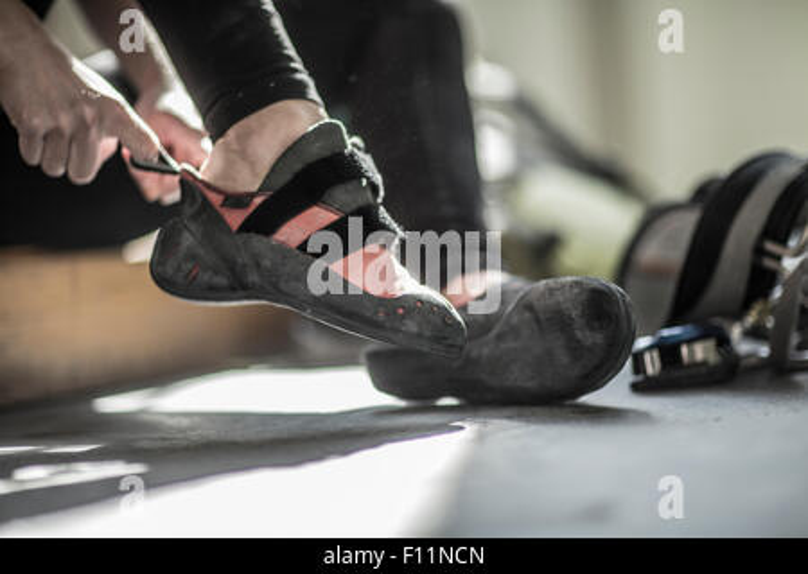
Question: Depth of the velcro strap on shoe at pixel 315,191 from the viewer in m?
Answer: 0.906

Question: What is the depth value of the black climbing shoe at pixel 295,243 in m?
Answer: 0.908

Question: What length does the black climbing shoe at pixel 295,243 have in m?
Answer: 0.271

Question: The black climbing shoe at pixel 295,243 from the velcro strap on shoe at pixel 315,191, distance in m?
Answer: 0.041

